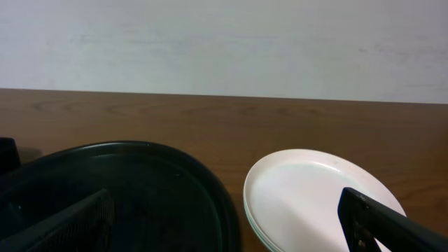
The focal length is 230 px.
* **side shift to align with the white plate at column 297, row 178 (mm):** right 110
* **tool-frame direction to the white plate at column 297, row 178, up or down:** down
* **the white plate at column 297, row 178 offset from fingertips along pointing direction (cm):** 20
